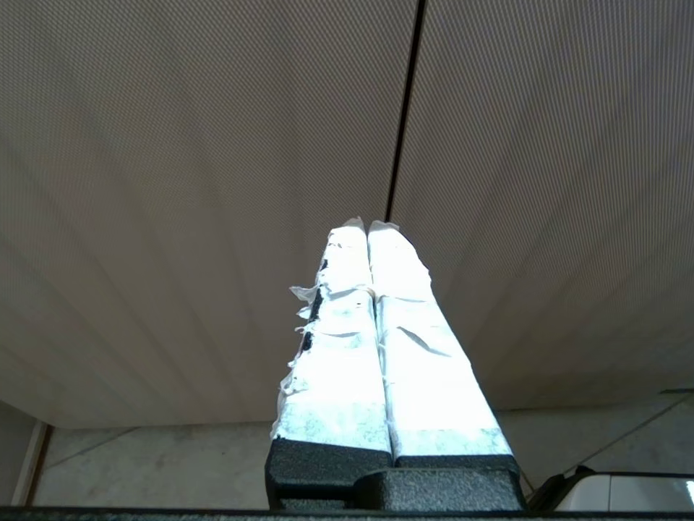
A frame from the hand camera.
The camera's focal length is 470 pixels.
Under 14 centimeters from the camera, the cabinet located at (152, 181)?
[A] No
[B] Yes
[A] No
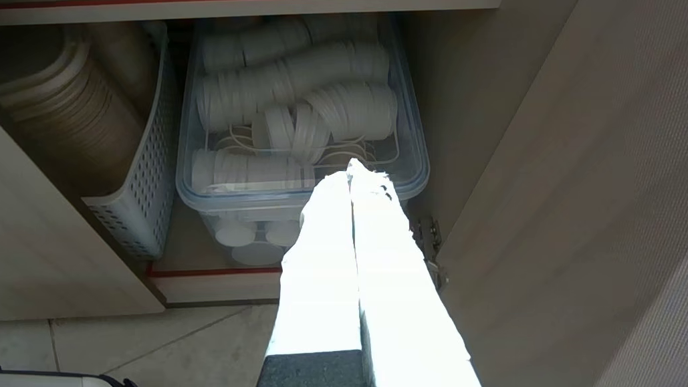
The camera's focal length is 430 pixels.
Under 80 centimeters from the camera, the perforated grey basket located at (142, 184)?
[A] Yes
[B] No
[A] Yes
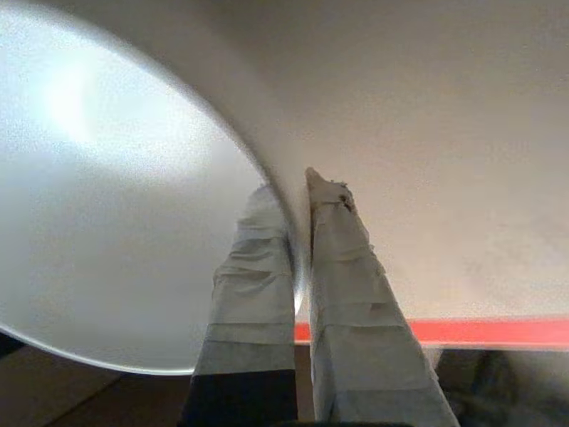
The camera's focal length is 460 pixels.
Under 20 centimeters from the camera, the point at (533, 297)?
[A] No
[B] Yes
[B] Yes
